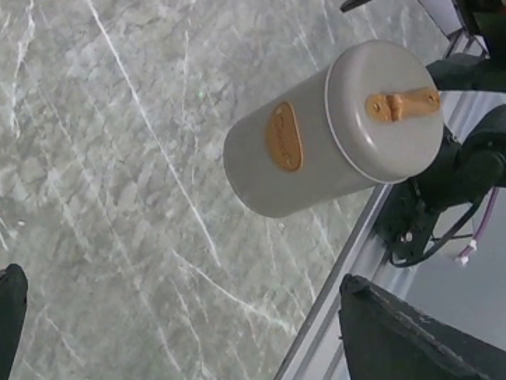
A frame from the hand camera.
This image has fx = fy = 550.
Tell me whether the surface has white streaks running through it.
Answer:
Yes, white streaks run across the grey surface.
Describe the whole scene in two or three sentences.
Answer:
A grey lidded canister with a tan handle and a tan label sits on a grey marbled surface with white veins. Dark gripper parts show at the lower corners of the photo. Beyond the edge of the surface, at the right, there is black mechanical equipment with cables.
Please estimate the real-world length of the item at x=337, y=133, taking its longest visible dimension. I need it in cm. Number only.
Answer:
19.1
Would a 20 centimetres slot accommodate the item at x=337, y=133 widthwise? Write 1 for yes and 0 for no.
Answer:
1
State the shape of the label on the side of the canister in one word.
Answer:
Oval
